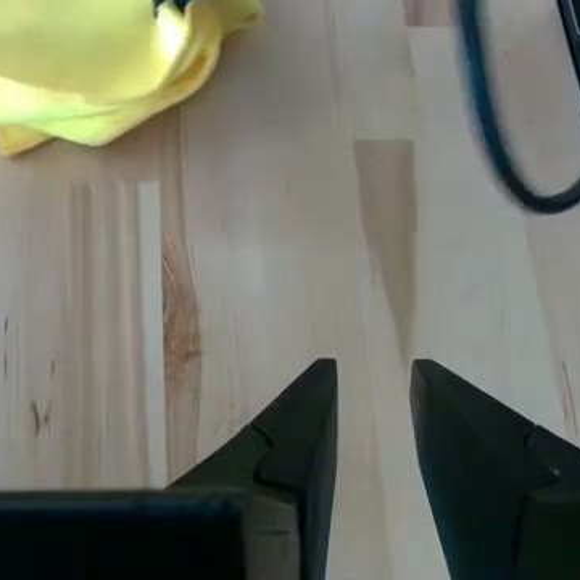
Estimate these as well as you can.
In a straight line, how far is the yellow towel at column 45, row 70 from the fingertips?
The fingertips are 196 millimetres from the yellow towel at column 45, row 70.
